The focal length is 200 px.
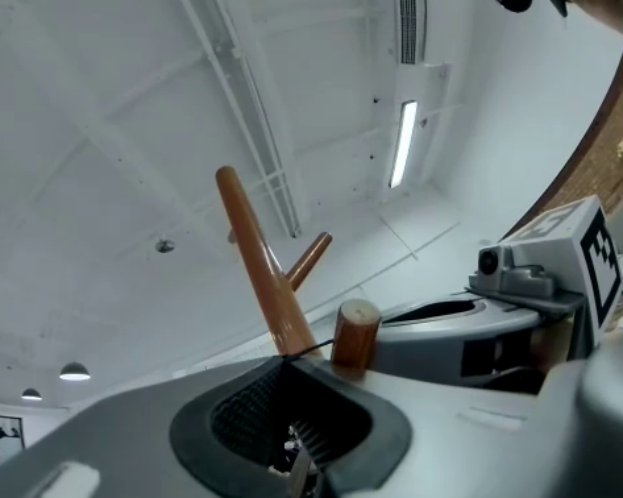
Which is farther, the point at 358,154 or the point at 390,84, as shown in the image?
the point at 358,154

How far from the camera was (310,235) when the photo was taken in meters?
3.463

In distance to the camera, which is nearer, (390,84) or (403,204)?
(390,84)

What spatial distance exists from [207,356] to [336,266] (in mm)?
2508

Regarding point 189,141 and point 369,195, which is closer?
point 189,141

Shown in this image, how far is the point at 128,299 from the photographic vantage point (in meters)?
2.615

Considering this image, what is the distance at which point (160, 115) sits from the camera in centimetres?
131.0

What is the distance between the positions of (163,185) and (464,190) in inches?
180.56

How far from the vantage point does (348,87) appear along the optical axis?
6.275 feet

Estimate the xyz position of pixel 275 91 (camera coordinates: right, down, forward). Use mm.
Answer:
(-287, -1466, 1562)

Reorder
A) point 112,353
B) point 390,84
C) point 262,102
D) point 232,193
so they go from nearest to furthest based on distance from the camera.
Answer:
point 232,193 < point 262,102 < point 390,84 < point 112,353

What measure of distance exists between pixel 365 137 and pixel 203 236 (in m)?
2.641

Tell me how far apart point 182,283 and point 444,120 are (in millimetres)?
5196

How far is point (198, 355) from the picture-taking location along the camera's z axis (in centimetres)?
259.9

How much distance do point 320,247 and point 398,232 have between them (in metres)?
3.493

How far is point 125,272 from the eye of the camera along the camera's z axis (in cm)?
225.4

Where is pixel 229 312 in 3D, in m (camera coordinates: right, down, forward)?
(-1.279, 1.015, 2.874)

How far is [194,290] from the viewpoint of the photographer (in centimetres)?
307.0

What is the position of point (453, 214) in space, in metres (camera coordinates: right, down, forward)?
(2.698, -0.673, 3.418)

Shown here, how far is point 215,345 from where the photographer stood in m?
2.653

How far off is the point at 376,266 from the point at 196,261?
9.522 feet

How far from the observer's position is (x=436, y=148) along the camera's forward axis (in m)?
3.029

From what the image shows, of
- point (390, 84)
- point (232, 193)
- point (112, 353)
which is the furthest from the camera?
point (112, 353)
